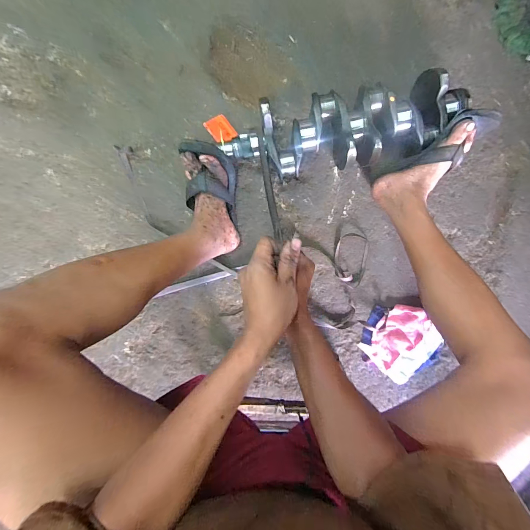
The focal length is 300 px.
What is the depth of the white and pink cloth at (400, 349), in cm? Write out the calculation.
Opposite edges: (369, 314), (429, 363)
Real size ≈ 20.1 cm
Size in the image = √((429 - 369)² + (363 - 314)²) = 77 px
Distance from the camera = focal length · real size / size in the image = 300 · 20.1 / 77 = 78.3 cm
